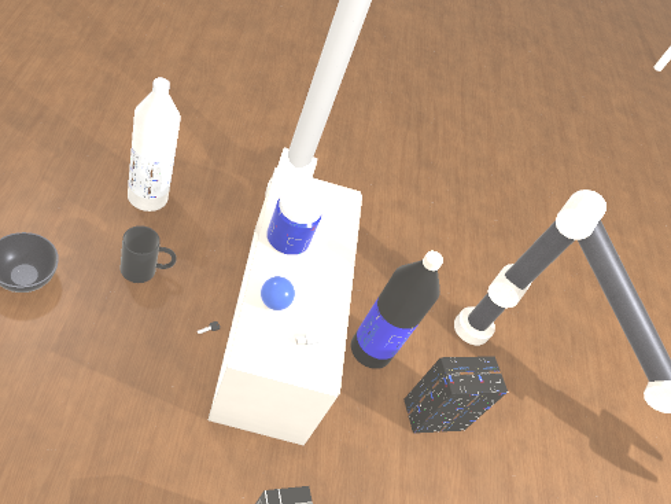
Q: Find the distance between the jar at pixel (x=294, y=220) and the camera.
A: 112 centimetres
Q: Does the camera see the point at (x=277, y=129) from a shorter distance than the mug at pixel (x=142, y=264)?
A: no
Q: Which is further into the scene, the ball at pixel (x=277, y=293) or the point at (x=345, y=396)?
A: the point at (x=345, y=396)
